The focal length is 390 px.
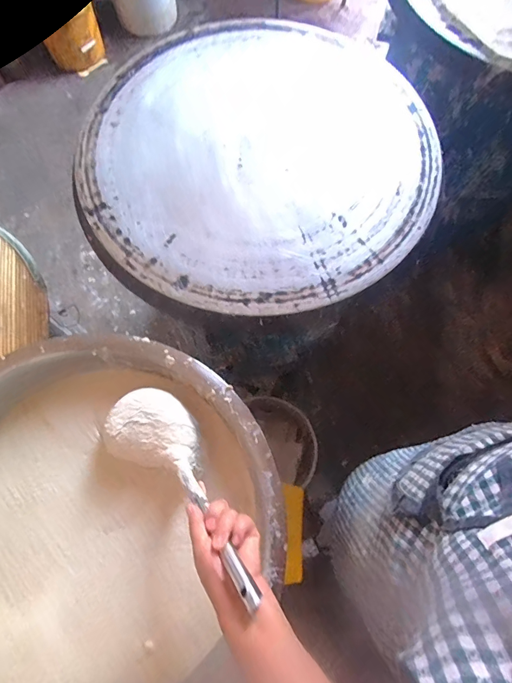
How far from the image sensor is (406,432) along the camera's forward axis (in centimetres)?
133.5

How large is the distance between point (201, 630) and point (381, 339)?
3.513 feet

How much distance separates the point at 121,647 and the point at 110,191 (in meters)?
0.692

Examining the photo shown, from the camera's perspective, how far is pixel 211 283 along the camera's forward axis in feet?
1.956

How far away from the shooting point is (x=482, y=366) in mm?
1321

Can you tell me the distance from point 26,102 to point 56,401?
1.618m

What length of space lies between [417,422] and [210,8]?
6.917 ft

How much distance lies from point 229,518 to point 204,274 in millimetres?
350

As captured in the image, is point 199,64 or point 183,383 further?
point 199,64

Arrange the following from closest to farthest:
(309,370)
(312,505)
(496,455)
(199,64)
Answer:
(496,455) → (199,64) → (312,505) → (309,370)

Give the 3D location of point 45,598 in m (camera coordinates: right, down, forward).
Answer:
(-0.308, 0.376, 0.564)

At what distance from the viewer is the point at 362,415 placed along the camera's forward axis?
133.9cm

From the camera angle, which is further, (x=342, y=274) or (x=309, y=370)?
(x=309, y=370)

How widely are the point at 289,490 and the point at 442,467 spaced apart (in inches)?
14.86

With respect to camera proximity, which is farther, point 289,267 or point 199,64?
point 199,64

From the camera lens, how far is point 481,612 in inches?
6.91

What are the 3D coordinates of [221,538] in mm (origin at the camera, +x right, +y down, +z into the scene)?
(-39, 223, 435)

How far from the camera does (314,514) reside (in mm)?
1140

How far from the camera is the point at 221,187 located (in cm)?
63.8

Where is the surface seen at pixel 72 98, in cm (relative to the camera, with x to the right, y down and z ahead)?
(-80.4, -106.2, 168.6)

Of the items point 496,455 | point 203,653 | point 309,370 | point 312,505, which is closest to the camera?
point 496,455

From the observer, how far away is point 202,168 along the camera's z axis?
0.646 metres

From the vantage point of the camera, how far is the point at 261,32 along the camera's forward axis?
2.520 feet
